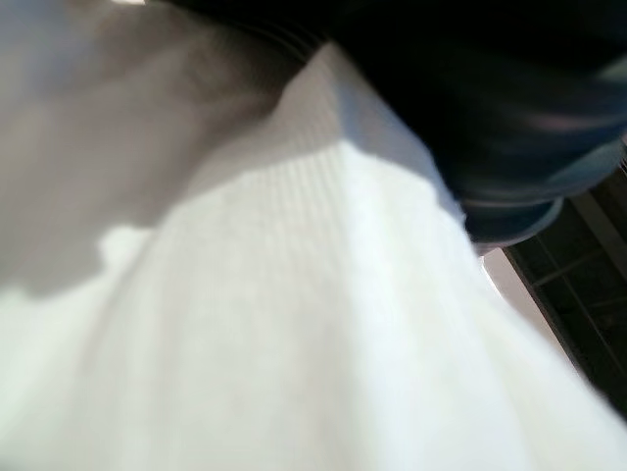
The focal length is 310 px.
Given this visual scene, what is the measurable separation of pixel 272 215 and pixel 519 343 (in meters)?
0.07

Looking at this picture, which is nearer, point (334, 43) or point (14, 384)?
point (334, 43)

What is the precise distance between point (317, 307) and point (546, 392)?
58mm

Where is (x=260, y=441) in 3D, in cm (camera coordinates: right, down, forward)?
(-1.4, 4.1, 6.8)

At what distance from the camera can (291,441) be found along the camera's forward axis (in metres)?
0.07

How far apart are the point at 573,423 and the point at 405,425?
44 mm

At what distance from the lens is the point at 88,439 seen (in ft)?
0.21

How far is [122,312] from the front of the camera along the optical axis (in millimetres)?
91

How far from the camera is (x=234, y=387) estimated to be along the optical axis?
7.4 cm

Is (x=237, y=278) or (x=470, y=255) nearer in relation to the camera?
(x=470, y=255)

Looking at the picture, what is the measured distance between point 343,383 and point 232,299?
0.04 meters

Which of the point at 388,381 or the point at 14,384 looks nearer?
the point at 388,381

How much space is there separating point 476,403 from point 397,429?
0.02 m

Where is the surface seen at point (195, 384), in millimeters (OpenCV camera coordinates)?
(-31, 32, 76)

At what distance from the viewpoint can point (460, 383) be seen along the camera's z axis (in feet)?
0.23

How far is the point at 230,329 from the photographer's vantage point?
3.17 inches

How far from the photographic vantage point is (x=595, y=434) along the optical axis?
7.3 centimetres

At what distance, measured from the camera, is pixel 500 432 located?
0.222ft

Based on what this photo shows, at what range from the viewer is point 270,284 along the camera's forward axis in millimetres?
83

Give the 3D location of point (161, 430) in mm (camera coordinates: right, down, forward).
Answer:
(-34, 38, 66)
